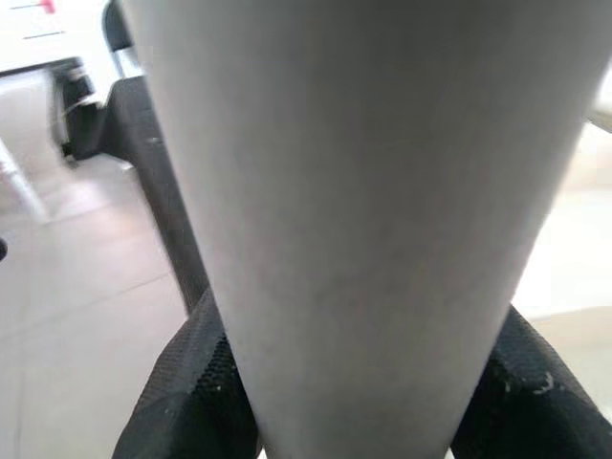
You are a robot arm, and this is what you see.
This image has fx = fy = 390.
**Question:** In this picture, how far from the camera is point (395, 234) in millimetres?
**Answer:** 44 mm

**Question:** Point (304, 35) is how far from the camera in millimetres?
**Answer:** 35 mm

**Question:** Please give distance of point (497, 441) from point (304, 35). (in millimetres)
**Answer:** 64 mm

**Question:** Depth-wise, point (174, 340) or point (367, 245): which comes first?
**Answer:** point (367, 245)

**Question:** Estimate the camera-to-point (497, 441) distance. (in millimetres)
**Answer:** 59 mm

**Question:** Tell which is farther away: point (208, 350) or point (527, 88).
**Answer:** point (208, 350)

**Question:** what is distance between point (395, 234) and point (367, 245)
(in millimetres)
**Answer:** 3 mm

